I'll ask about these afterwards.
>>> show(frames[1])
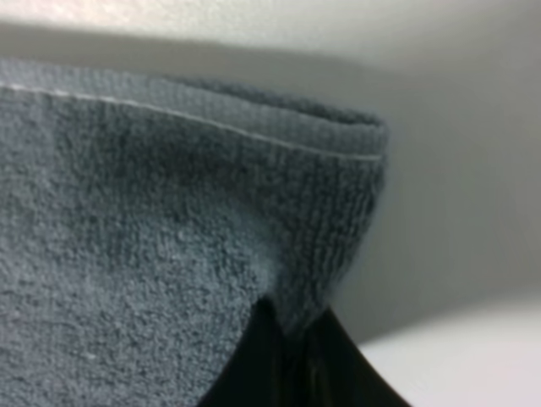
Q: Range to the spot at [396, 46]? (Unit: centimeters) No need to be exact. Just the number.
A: 9
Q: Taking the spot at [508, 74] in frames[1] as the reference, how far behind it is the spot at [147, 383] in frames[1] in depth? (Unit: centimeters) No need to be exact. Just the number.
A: 3
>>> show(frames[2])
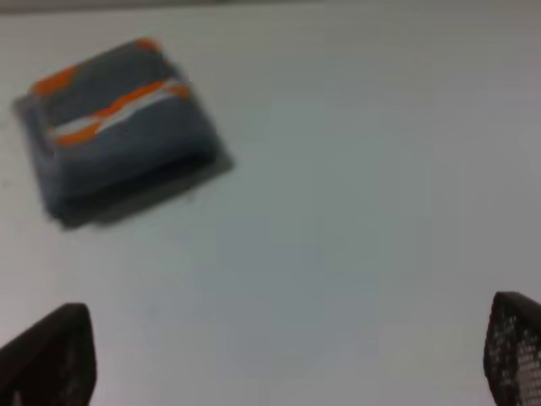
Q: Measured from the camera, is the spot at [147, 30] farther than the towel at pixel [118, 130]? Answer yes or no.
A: yes
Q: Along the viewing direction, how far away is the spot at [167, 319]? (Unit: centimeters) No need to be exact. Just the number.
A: 42
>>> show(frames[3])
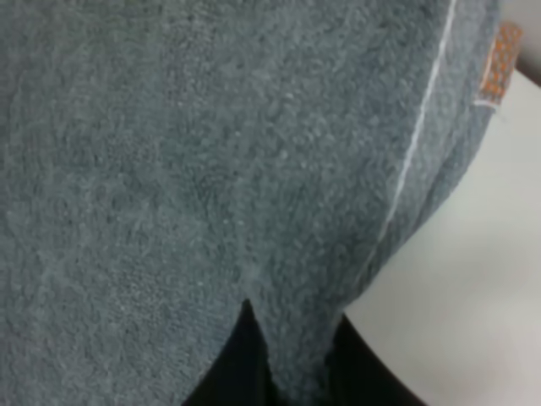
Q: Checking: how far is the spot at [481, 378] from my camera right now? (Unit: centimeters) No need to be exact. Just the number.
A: 29
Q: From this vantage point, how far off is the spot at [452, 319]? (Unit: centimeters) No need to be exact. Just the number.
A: 28
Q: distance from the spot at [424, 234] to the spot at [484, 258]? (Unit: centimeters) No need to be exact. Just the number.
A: 4
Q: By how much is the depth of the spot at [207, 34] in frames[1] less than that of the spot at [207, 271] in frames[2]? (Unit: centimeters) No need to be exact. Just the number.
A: 35
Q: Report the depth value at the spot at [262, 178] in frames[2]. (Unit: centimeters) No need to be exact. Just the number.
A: 50
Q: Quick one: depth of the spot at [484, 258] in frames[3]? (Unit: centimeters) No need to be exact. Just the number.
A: 28
